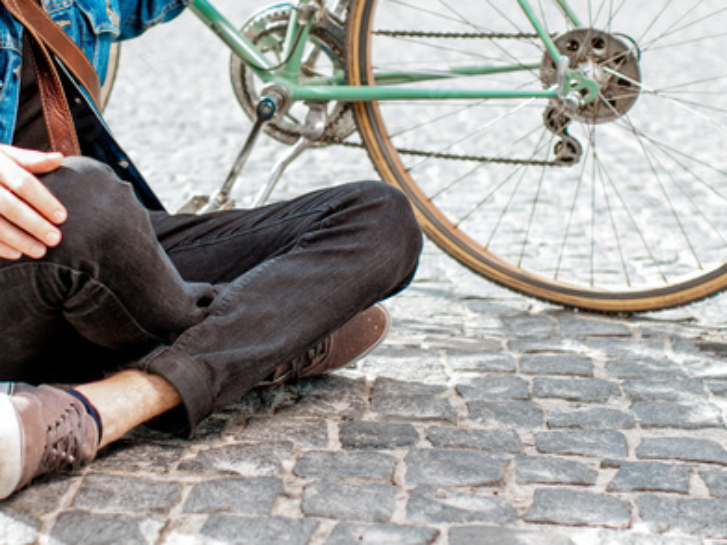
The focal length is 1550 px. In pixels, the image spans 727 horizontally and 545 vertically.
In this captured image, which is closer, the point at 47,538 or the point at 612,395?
the point at 47,538

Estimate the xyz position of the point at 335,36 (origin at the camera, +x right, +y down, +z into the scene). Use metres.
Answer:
(-0.06, -0.52, 3.40)

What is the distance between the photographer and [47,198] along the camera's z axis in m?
2.06

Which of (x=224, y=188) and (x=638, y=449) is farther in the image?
(x=224, y=188)

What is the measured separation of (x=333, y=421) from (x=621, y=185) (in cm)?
245

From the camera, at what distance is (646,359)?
3.16m

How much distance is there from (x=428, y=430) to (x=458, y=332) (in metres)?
0.65

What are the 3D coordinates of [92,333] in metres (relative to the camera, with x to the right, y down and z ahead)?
(-0.44, 0.10, 2.50)

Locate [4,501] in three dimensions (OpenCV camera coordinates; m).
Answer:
(-0.54, 0.35, 2.34)

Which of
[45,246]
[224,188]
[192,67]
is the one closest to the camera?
[45,246]

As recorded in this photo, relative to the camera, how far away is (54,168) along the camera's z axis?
2235 millimetres

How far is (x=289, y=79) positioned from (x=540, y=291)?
72cm

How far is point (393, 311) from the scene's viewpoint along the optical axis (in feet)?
11.5

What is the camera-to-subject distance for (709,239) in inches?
166

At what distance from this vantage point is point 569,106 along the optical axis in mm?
3314

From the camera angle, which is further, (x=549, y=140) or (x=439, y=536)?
(x=549, y=140)

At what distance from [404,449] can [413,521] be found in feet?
1.02

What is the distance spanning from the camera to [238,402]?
9.30 feet

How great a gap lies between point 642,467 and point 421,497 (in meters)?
0.39

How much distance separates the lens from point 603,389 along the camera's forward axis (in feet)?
9.69

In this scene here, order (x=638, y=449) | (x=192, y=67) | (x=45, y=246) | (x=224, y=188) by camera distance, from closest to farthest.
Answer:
1. (x=45, y=246)
2. (x=638, y=449)
3. (x=224, y=188)
4. (x=192, y=67)

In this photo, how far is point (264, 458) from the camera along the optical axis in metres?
2.55

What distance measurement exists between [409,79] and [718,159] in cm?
224
